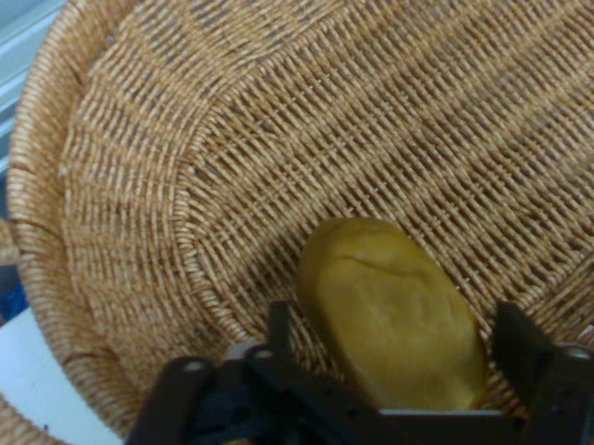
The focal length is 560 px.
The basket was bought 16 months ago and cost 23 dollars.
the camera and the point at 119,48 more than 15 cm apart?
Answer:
Yes.
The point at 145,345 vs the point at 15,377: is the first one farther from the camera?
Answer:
No.
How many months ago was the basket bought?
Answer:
The basket was bought 16 months ago.
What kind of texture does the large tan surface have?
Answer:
A woven, wicker-like texture
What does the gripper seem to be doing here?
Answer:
Picking up or placing the yellow-brown item
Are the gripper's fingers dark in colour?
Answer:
Yes, they're black
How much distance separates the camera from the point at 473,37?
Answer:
28.2 cm.
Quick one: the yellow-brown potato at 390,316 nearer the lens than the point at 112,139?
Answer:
Yes.
